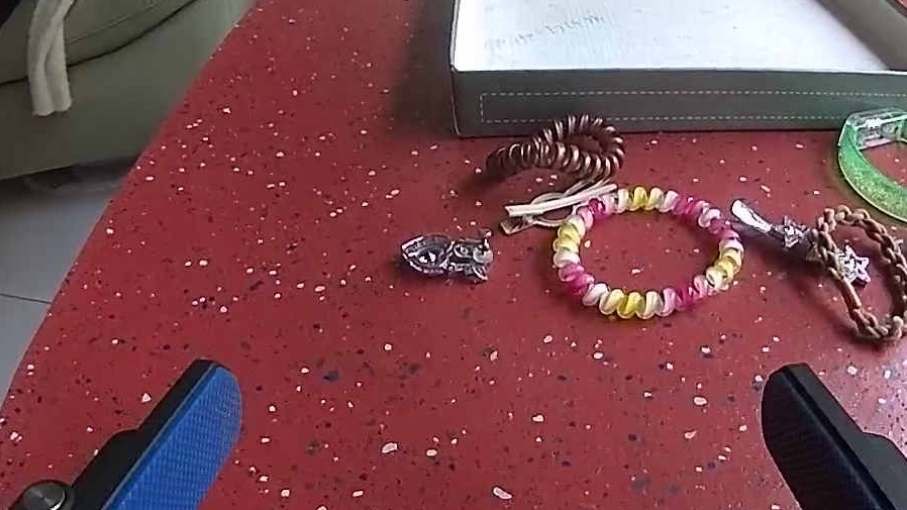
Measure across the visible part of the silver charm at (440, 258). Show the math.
Actual size ≈ 3.2 cm
Endpoints: (403, 258), (491, 258)
Size in the image = 491 - 403 = 88 px
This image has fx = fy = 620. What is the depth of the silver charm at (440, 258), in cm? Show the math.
Depth = focal length · actual size / size in the image = 620 · 3.2 / 88 = 22.5 cm
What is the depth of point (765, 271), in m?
0.220
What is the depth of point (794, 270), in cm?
21.9
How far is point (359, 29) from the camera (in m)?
0.404
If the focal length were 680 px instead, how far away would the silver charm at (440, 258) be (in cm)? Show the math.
Depth = focal length · actual size / size in the image = 680 · 3.2 / 88 = 24.7 cm
